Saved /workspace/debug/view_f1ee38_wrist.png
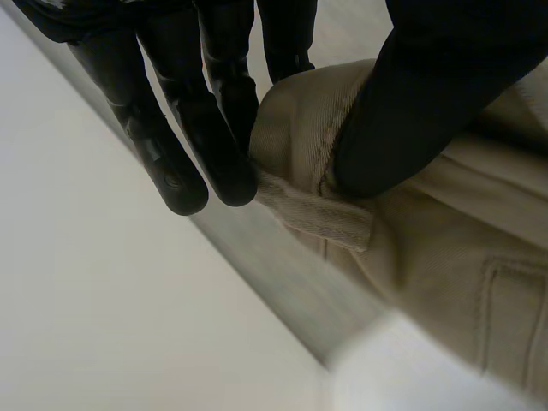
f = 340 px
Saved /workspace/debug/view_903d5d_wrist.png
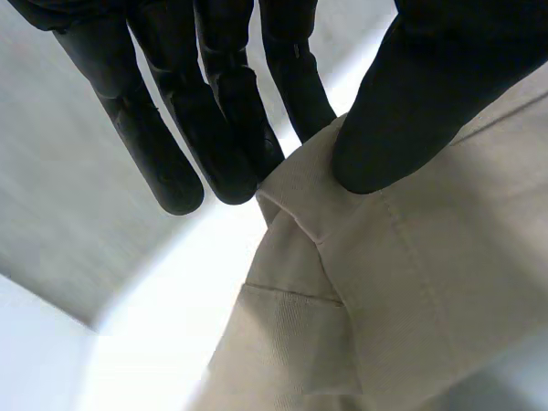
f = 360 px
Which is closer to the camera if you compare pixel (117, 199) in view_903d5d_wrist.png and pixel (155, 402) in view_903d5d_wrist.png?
pixel (155, 402) in view_903d5d_wrist.png
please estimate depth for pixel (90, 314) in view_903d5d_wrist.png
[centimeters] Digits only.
71.7
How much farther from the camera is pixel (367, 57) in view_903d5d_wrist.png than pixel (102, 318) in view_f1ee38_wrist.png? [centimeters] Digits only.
32.8
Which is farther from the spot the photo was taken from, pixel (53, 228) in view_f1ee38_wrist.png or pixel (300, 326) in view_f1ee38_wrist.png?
pixel (300, 326) in view_f1ee38_wrist.png
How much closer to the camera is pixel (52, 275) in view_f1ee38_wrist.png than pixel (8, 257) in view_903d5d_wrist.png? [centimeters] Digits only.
21.5
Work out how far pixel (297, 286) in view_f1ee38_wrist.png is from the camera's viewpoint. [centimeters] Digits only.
64.4
